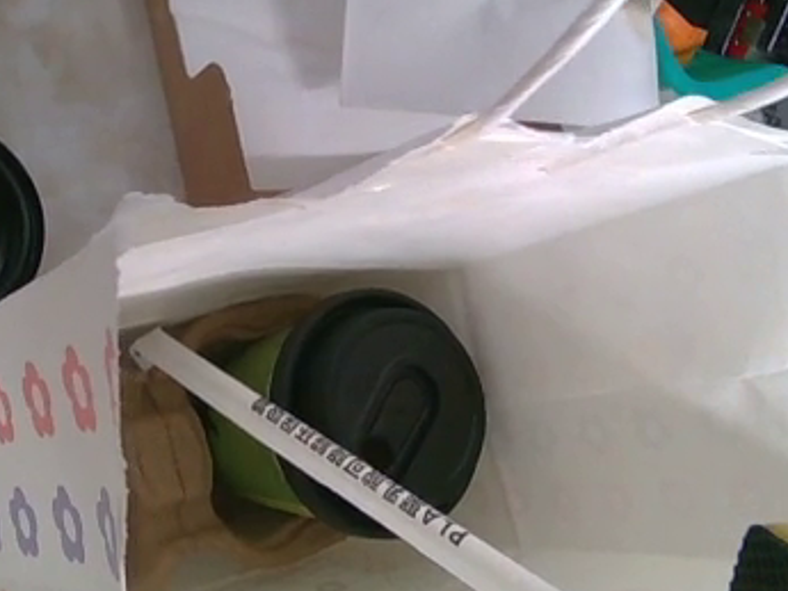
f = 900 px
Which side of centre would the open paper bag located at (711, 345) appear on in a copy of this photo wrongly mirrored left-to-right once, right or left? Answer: left
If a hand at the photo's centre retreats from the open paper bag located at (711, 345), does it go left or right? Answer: left
